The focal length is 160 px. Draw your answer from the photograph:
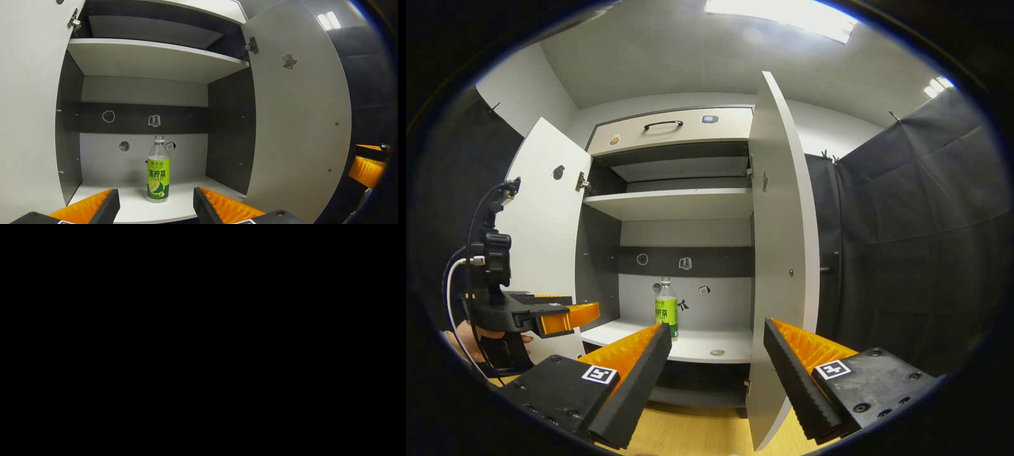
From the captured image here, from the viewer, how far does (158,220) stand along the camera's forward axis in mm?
274

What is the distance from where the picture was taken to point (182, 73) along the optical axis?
52.9 centimetres

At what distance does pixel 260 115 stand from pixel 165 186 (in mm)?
329

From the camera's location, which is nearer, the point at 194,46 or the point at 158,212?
the point at 158,212

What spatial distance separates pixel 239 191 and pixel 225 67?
44.7 cm

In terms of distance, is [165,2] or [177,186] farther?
[177,186]

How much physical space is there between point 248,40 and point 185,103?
0.351m

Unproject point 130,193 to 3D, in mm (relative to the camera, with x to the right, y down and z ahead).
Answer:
(-198, 293, 398)

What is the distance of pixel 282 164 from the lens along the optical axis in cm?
31.9

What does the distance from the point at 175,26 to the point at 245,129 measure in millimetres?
443

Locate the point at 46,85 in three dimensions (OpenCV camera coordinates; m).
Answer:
(-0.252, -0.056, 0.172)

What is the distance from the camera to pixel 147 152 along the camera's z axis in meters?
0.523

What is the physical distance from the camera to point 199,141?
63.5cm

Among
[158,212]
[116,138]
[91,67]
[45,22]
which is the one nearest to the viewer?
[45,22]

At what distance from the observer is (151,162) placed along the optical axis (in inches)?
14.64

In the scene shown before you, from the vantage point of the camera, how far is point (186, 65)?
45.9cm

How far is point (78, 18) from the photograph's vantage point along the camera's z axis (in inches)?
9.67

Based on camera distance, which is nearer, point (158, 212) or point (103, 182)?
point (158, 212)

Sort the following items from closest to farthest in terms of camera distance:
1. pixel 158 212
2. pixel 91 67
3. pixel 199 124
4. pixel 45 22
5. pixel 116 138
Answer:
1. pixel 45 22
2. pixel 158 212
3. pixel 91 67
4. pixel 116 138
5. pixel 199 124

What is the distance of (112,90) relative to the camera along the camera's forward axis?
1.591 feet

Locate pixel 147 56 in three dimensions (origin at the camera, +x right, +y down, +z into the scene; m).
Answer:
(-0.127, -0.168, 0.378)

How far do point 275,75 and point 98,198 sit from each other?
0.430 meters

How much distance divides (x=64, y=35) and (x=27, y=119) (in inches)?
8.31
